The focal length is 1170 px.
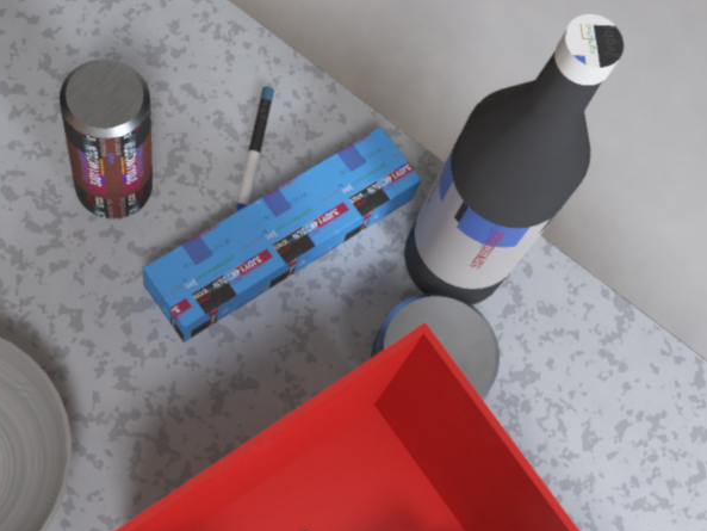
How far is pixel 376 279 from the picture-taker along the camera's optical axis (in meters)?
0.834

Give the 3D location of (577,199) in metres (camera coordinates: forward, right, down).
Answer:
(1.616, 0.311, -0.091)

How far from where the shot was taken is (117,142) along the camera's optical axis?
0.709 metres

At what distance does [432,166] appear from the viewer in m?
0.872

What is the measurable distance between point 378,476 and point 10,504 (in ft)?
0.769

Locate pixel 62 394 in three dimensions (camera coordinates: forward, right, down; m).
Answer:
(0.774, -0.190, 0.084)

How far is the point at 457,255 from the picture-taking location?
756mm

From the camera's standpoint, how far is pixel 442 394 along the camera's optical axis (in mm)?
671

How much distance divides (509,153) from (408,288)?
0.695 ft

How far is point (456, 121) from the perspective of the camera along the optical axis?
163.0cm

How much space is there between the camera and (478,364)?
2.580 feet

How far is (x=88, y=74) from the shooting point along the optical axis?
0.708 m

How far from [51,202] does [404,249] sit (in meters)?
0.248

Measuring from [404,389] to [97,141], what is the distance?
239 millimetres

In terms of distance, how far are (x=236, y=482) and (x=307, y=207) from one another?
208 millimetres

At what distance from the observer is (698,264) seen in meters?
1.609

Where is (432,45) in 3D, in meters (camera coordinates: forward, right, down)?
(1.667, 0.112, -0.312)
